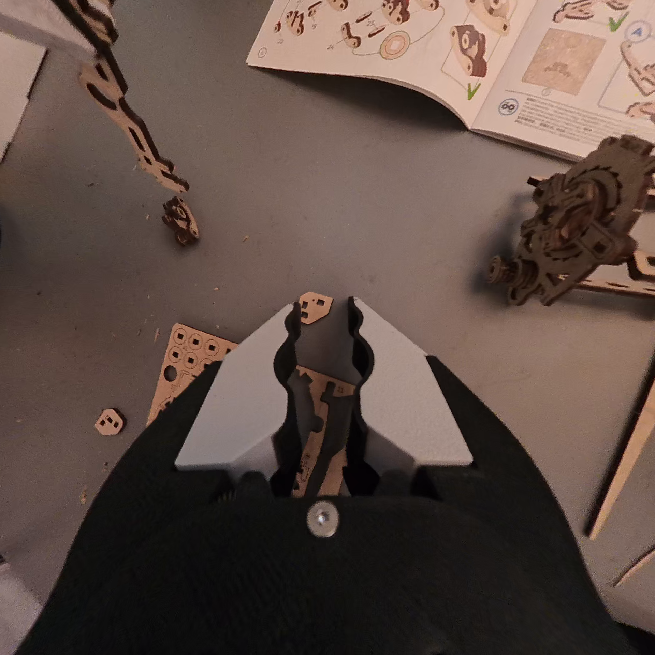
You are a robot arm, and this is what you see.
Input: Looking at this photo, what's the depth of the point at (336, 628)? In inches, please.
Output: 1.5 in
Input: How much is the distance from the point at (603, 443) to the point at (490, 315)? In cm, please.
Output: 7.4 cm
